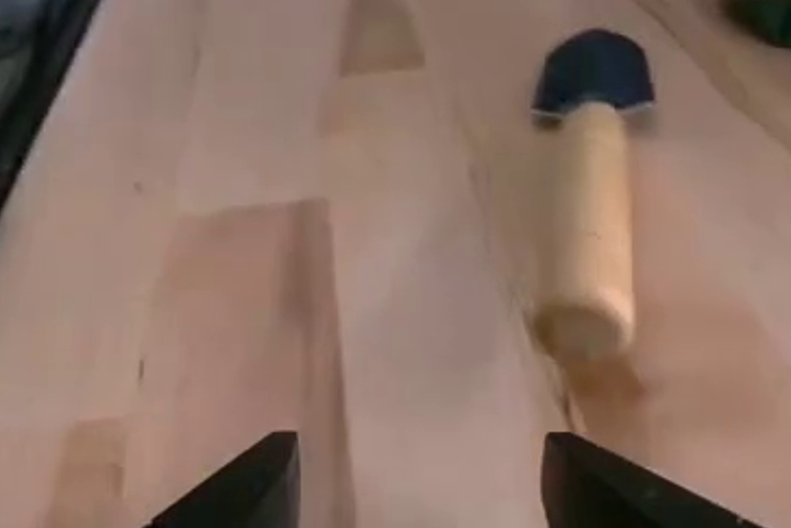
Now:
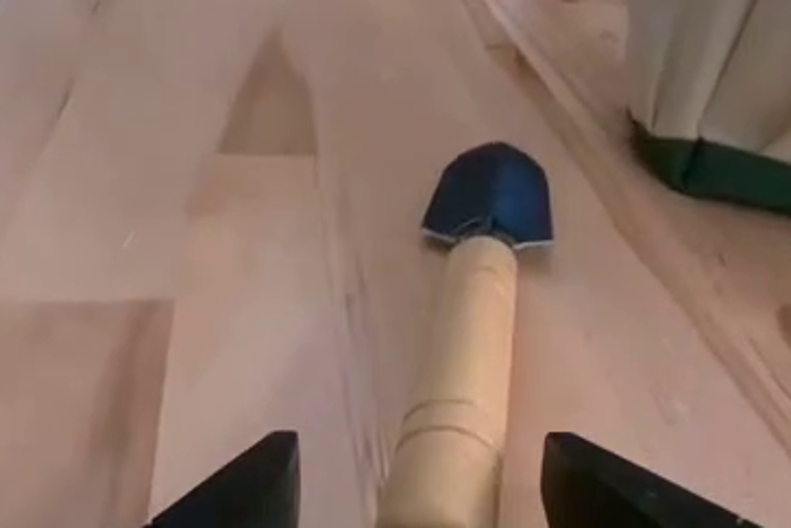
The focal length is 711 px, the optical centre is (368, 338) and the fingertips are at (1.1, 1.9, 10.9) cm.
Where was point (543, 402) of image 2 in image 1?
[662, 234]
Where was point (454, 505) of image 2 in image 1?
[597, 284]
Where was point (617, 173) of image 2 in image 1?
[714, 39]
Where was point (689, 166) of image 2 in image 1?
[787, 22]
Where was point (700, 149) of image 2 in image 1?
out of view
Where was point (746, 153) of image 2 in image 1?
out of view
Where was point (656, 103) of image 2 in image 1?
out of view
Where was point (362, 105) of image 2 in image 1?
[459, 16]
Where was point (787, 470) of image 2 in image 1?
out of view
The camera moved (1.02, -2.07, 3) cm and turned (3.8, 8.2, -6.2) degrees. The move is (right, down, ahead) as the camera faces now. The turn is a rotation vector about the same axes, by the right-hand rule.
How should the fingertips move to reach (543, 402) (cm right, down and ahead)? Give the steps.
Same point in image 1: (662, 234)
Lens distortion: small
Without the rotation = (662, 234) rotated by (-3.8, -8.2, 6.2) degrees = (554, 311)
Parallax in y = 311 - 402 = -91 px
Pixels from centre = 311 - 338 = -27 px
Depth = (focal length * move down - pixels from centre * move ahead) / parallax = (711 * (-2.07) - (-27) * 3) / (-91) = (-1471.77 - (-81)) / (-91) = -1390.77 / (-91) = 15.3 cm
Right of the camera = (x - centre x) * depth / focal length = (543 - 368) * 15.3 / 711 = 3.8 cm
Down from the camera = (y - centre y) * depth / focal length = (402 - 338) * 15.3 / 711 = 1.4 cm
From the fingertips = (right, down, depth) - fingertips = (3.8, 1.4, 15.3) - (1.1, 1.9, 10.9) = (2.7, -0.5, 4.4) cm
Between the fingers? no
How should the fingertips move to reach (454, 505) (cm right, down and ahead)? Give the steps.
Same point in image 1: (597, 284)
Lens distortion: small
Without the rotation = (597, 284) rotated by (-3.8, -8.2, 6.2) degrees = (491, 351)
Parallax in y = 351 - 505 = -154 px
Pixels from centre = 351 - 338 = 13 px
Depth = (focal length * move down - pixels from centre * move ahead) / parallax = (711 * (-2.07) - 13 * 3) / (-154) = (-1471.77 - 39) / (-154) = -1510.77 / (-154) = 9.8 cm
Right of the camera = (x - centre x) * depth / focal length = (454 - 368) * 9.8 / 711 = 1.2 cm
Down from the camera = (y - centre y) * depth / focal length = (505 - 338) * 9.8 / 711 = 2.3 cm
From the fingertips = (right, down, depth) - fingertips = (1.2, 2.3, 9.8) - (1.1, 1.9, 10.9) = (0.1, 0.4, -1.1) cm
Between the fingers? yes
